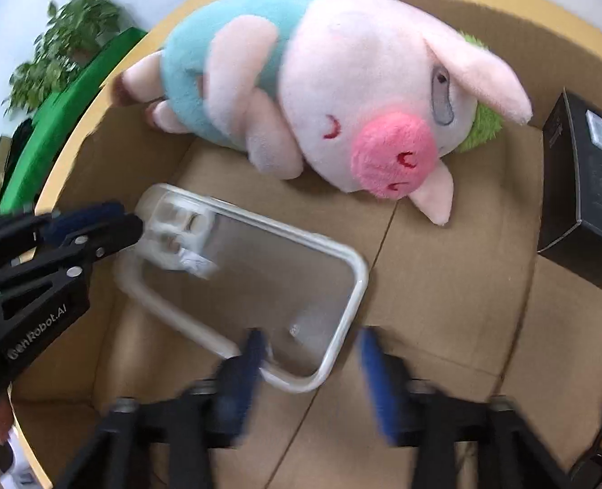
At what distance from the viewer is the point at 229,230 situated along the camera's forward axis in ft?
0.527

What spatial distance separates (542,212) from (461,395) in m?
0.110

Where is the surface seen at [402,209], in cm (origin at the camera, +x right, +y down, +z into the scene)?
(5.3, -1.9, 13.5)

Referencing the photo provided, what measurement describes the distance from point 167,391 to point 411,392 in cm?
14.9

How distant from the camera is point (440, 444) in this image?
0.160ft

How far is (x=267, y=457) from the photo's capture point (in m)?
0.115

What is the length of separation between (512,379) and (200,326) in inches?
6.85

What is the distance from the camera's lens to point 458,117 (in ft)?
0.299

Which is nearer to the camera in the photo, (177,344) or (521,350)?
(521,350)

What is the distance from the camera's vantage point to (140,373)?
0.502 ft

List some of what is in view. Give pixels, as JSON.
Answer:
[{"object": "green plant", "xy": [68, 39]}]

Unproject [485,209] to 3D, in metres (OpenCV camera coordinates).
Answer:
(0.098, -0.020, 0.121)

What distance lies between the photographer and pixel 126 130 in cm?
15.0

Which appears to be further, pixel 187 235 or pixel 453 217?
pixel 187 235

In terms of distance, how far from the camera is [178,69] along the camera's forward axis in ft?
0.329

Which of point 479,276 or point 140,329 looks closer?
point 479,276

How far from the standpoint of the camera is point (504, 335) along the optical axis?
10.0 cm

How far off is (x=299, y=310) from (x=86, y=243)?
0.119 m
